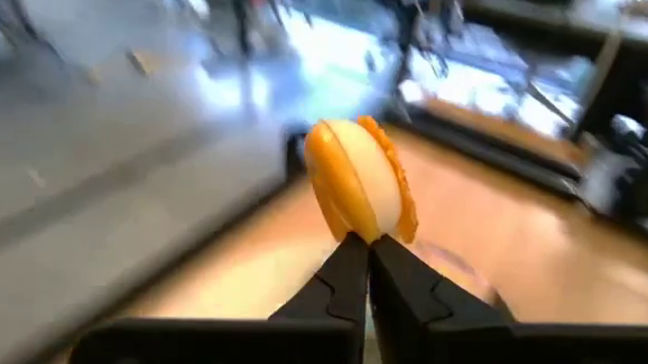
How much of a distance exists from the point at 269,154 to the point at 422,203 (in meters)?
1.61

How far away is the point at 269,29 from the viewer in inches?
137.35

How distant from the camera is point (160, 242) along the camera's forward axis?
1430mm

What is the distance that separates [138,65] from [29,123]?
965mm

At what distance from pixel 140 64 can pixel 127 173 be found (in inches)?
54.91

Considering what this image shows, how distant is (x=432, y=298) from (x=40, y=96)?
9.322ft

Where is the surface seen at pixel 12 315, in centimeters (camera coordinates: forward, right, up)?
(111.0, -96.4, -41.4)

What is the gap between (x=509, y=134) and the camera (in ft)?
1.95

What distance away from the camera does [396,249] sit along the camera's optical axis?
9.1 cm

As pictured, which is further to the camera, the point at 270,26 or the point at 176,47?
the point at 270,26

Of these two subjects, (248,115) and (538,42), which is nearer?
(538,42)

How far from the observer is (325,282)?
2.80 inches

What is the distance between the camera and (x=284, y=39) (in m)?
3.42

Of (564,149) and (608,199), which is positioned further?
(564,149)

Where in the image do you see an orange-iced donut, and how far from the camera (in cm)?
[362, 183], 10.8 cm

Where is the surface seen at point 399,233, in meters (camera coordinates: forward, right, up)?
(0.116, 0.024, -0.016)

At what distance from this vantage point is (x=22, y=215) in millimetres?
1457

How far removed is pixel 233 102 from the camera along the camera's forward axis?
2.44 m
